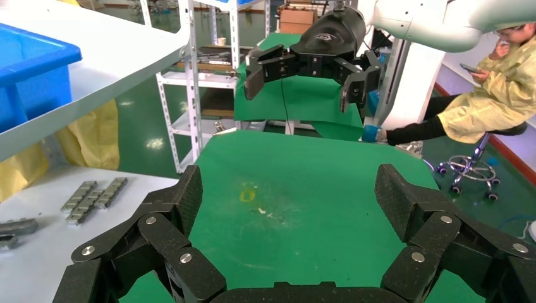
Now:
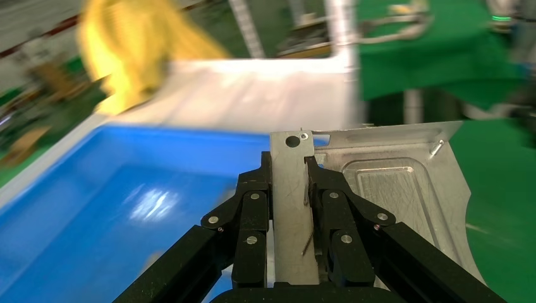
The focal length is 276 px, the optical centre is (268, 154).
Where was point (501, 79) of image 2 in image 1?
[337, 125]
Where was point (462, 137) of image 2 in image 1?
[275, 145]
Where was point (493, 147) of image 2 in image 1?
[293, 155]
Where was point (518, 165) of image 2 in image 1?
[303, 169]
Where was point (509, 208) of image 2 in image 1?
[281, 198]
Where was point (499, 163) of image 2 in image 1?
[291, 166]
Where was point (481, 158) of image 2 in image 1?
[280, 161]
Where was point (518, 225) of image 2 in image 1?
[282, 210]
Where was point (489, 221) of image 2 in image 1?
[263, 206]
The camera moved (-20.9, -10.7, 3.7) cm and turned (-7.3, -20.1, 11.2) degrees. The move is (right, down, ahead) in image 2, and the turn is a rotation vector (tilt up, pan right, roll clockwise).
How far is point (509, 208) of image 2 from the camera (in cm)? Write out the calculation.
In image 1: (281, 198)
Lens distortion: small
With the camera's turn undone = (281, 198) rotated by (7.3, 20.1, -11.2) degrees = (388, 151)
Parallax in x = 388 − 509 = -121 px
Pixels from centre = 388 − 268 = 120 px
Depth = (focal length × move right − pixels from centre × move ahead) / parallax = (276 × (-20.9) − 120 × 3.7) / (-121) = (-5768.4 − 444) / (-121) = -6212.4 / (-121) = 51.3 cm
